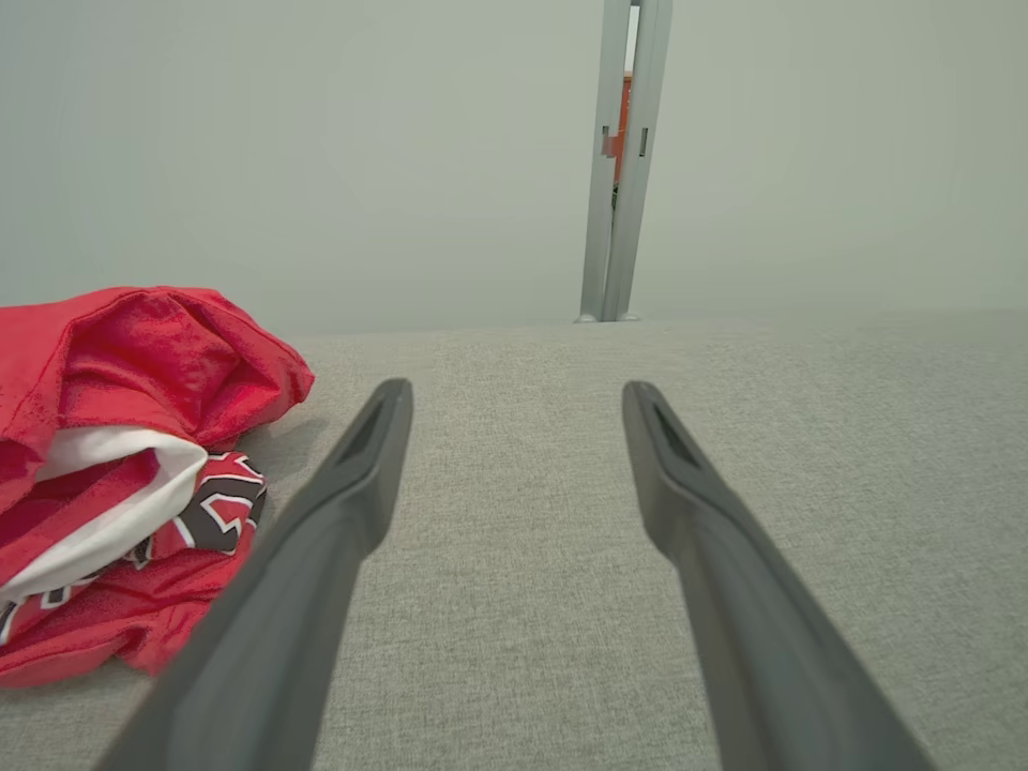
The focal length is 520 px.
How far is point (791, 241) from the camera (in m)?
0.754
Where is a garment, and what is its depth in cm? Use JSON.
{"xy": [18, 472], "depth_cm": 16.4}
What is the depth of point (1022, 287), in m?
0.829
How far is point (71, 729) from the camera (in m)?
0.178
